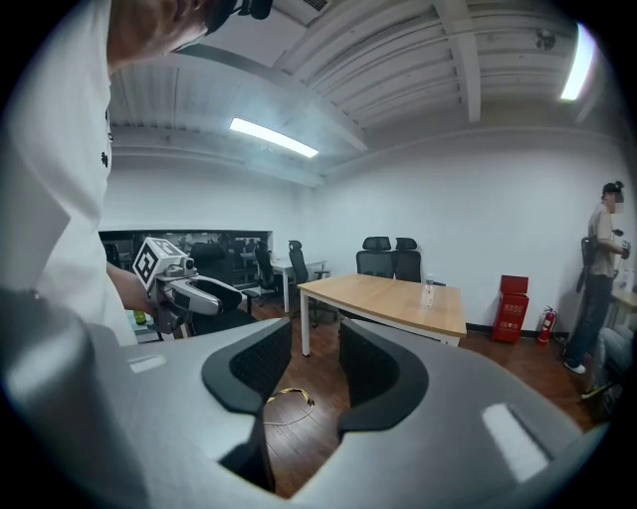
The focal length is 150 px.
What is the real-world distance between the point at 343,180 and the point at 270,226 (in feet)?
4.839

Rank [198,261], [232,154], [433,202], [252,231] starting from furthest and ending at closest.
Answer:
1. [252,231]
2. [232,154]
3. [433,202]
4. [198,261]

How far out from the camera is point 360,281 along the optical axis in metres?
1.197

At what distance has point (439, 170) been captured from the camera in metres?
1.330

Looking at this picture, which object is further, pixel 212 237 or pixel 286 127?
pixel 212 237

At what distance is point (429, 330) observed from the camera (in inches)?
19.87

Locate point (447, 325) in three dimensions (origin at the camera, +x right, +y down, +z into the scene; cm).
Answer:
(53.9, 32.2, 48.5)

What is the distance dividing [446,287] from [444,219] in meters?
0.867

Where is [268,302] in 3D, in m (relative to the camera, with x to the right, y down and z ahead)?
(-0.807, 0.818, 2.189)

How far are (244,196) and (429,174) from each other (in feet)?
8.708

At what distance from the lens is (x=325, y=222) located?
256.1 centimetres

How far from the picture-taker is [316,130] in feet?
5.618

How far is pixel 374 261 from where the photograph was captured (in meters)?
1.504

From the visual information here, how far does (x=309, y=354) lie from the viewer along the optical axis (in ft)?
3.745

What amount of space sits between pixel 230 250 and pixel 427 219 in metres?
2.806

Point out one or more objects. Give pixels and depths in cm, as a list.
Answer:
- bottle (430, 291): 74.7 cm
- table (389, 297): 85.0 cm

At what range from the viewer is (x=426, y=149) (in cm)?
138.2

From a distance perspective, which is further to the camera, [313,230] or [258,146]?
[313,230]
